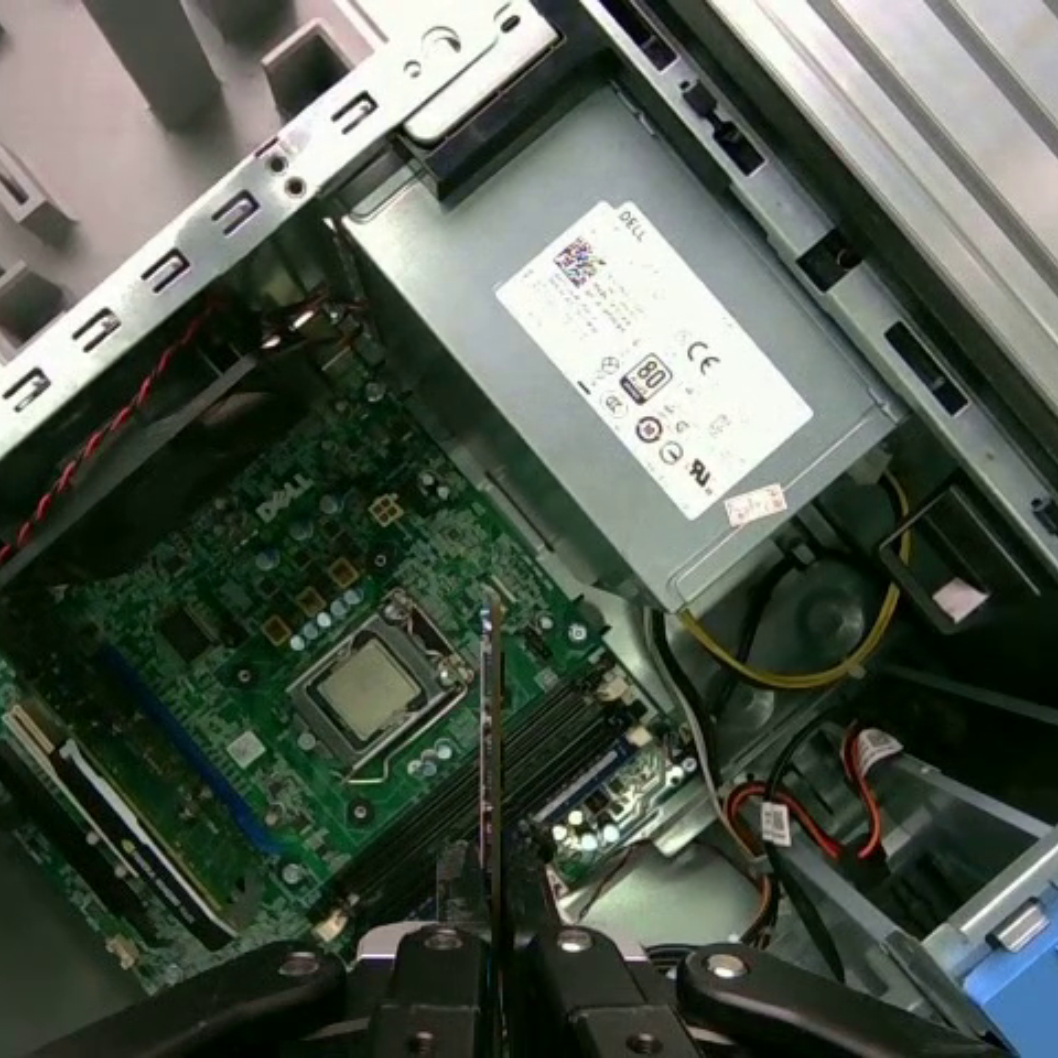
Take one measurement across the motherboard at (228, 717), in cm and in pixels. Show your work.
Real span ≈ 24.1 cm
Endpoints: (49, 869), (485, 501)
Apparent span = sqrt((485 - 49)^2 + (869 - 501)^2) = 571 px
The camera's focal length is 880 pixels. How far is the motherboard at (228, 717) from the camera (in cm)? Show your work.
Depth = focal length * real span / apparent span = 880 * 24.1 / 571 = 37.1 cm
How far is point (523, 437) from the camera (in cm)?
22.5
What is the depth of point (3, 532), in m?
0.23
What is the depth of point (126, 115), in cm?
37.3
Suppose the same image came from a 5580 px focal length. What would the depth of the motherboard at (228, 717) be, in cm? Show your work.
Depth = focal length * real span / apparent span = 5580 * 24.1 / 571 = 235.5 cm
